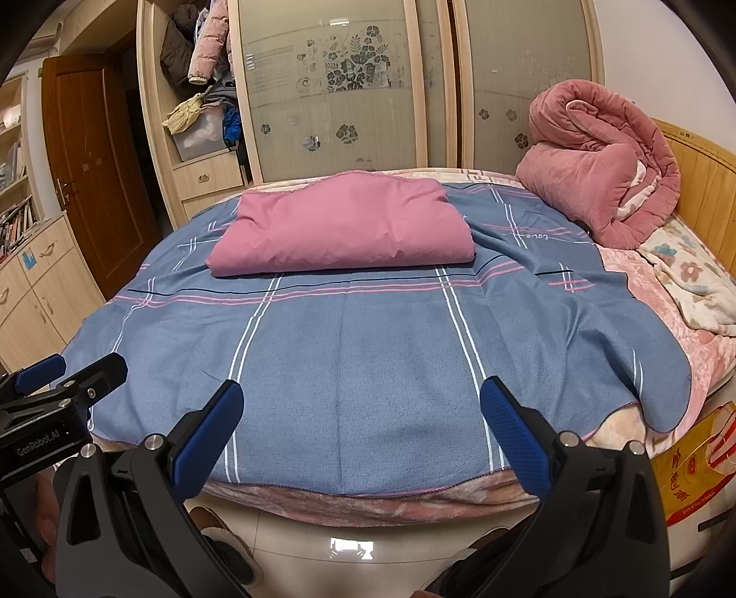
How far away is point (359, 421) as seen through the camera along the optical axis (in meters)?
0.300

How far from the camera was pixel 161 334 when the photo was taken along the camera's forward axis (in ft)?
1.283

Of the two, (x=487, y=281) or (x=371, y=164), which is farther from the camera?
(x=371, y=164)

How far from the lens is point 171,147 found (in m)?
1.132

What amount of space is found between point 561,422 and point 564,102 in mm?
917

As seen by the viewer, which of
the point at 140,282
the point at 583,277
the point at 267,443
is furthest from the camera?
the point at 140,282

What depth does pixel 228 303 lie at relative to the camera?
46.5cm

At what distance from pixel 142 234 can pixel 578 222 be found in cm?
280.4

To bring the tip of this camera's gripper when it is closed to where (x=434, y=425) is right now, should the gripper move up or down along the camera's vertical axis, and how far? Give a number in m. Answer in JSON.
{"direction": "down", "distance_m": 0.104}

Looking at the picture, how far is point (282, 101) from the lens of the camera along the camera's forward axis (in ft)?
3.242

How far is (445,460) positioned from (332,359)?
0.627 feet

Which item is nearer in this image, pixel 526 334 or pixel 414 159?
pixel 526 334

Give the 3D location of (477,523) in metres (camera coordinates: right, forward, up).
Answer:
(0.290, 0.508, -0.570)

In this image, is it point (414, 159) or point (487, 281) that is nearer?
point (487, 281)

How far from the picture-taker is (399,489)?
0.844ft

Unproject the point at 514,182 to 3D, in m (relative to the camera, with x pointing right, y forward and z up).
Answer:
(0.633, 1.001, 0.494)

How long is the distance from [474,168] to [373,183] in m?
0.809

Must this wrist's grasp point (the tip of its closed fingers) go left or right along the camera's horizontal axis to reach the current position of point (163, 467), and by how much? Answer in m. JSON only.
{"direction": "left", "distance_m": 0.059}

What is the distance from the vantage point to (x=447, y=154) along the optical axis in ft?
3.807

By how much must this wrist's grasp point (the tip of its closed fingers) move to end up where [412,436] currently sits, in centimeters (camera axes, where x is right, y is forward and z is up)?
(5.2, 15.3, -11.3)

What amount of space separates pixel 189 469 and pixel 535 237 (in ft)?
2.455

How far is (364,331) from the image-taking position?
1.312ft

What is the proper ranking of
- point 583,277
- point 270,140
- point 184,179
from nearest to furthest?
point 583,277
point 270,140
point 184,179

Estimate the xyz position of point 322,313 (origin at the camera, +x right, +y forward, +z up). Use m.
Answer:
(-0.064, 0.435, -0.021)

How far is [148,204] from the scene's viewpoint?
1884 mm

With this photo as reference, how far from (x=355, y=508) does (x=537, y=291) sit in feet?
1.396

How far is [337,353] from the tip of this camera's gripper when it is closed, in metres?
0.247
